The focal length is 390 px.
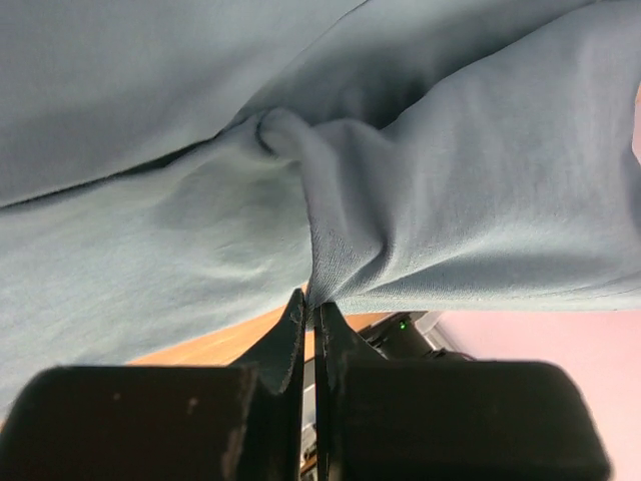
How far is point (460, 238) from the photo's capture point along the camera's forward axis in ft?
0.510

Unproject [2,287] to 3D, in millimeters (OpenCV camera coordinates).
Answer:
(-103, 14, 125)

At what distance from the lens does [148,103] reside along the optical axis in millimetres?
105

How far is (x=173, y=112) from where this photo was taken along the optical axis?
110 millimetres

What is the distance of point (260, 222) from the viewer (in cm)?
16.9

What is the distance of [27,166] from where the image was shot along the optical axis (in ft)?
0.322

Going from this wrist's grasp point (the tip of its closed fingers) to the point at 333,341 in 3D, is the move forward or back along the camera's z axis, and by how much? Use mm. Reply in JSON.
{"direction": "back", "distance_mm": 60}

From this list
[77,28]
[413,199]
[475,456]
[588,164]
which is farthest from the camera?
[588,164]

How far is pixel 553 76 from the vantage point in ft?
0.578

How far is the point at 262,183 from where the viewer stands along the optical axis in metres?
0.156

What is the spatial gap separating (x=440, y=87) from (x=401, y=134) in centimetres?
3.2

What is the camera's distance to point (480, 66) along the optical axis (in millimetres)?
172

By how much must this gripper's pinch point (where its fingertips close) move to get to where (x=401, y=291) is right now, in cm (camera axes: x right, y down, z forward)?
(3.7, 0.2, 1.7)

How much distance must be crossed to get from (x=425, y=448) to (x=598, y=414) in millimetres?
812

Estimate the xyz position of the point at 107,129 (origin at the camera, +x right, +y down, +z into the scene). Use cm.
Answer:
(-5.7, -3.0, 10.3)

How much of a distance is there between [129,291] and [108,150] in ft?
0.241

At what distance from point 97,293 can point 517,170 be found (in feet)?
0.583

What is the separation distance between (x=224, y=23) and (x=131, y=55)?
0.026 metres

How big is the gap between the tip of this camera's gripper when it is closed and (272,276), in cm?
5.3

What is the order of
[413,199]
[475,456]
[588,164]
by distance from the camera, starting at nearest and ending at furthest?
[475,456] < [413,199] < [588,164]

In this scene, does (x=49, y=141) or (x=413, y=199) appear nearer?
(x=49, y=141)

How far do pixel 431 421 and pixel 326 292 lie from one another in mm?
101

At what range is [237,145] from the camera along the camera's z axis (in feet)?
0.425

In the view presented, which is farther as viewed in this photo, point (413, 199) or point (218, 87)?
point (413, 199)

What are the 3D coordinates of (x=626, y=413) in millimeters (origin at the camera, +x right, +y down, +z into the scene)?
(483, 270, 616)

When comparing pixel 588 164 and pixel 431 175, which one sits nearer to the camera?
pixel 431 175

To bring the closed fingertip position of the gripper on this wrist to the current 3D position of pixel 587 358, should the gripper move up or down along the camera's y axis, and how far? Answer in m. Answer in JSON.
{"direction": "down", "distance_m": 0.177}
